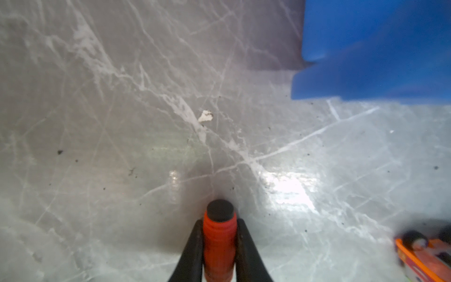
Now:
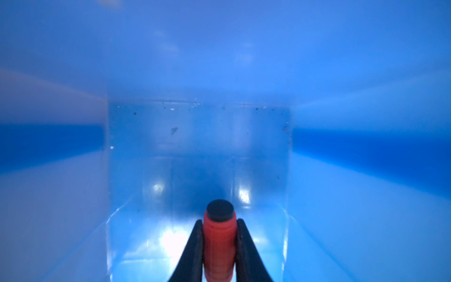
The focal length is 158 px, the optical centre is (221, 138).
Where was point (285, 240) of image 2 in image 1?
out of view
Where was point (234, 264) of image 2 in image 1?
on the gripper
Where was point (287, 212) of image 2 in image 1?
out of view
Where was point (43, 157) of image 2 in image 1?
out of view
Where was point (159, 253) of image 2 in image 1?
out of view
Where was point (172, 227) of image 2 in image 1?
out of view
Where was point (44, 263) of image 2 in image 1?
out of view
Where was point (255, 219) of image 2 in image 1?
out of view
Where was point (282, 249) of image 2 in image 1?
out of view
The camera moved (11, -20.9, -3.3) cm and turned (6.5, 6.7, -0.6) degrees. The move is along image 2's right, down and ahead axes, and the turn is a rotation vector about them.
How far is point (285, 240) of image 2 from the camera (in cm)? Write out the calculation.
Same point in image 1: out of view, so can't triangulate
Estimated depth ≈ 12.1 cm
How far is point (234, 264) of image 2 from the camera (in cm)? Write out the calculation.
Same point in image 1: it moves with the camera, so can't triangulate
Estimated depth ≈ 6.2 cm
